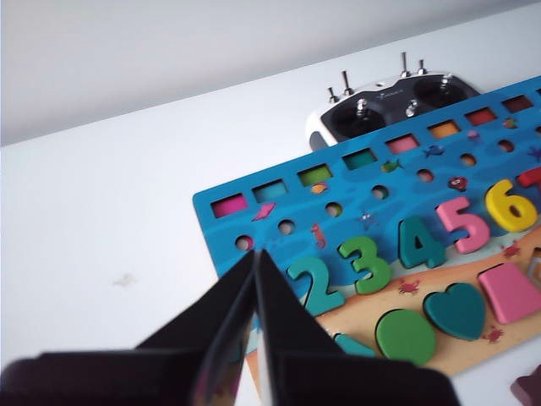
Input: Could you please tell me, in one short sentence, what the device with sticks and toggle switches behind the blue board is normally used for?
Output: It is used to control a model vehicle or drone remotely.
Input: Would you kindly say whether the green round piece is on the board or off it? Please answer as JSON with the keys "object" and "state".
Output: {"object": "green round piece", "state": "on the board"}
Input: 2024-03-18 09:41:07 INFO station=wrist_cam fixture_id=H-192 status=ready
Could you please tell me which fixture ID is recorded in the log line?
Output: The fixture ID is H-192.
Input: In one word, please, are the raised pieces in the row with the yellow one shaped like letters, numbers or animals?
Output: Numbers
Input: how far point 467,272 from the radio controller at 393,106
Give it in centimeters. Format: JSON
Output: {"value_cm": 19.1}
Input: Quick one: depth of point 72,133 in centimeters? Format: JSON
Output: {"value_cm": 52.7}
